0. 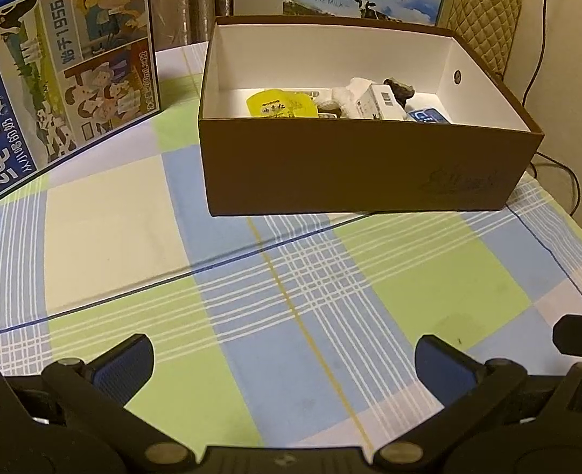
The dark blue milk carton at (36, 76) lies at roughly 339 mm from the camera.
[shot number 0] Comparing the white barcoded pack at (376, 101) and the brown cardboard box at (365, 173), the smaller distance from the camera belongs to the brown cardboard box.
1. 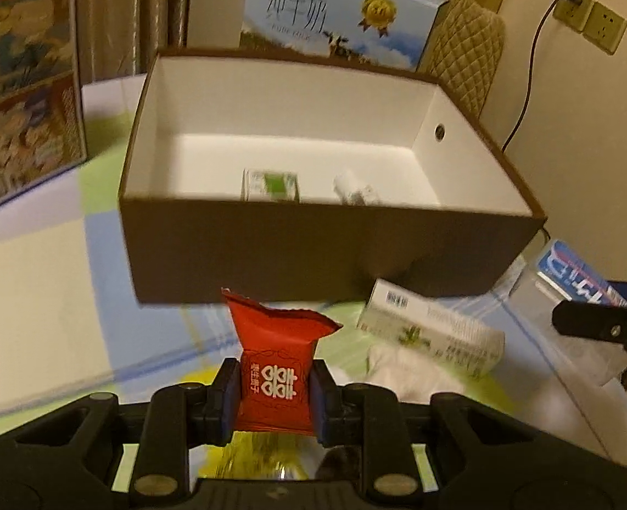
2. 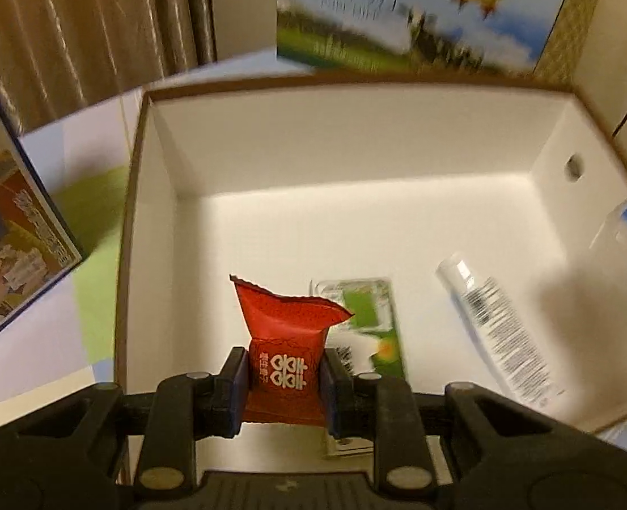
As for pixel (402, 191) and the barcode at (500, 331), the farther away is pixel (402, 191).
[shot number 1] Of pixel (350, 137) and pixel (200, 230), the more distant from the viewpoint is pixel (350, 137).
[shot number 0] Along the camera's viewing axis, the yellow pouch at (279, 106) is 444 mm out.
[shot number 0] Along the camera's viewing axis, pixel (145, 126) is 488 mm out.
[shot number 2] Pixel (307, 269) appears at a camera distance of 317 mm.
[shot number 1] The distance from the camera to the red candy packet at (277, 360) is 142 mm.
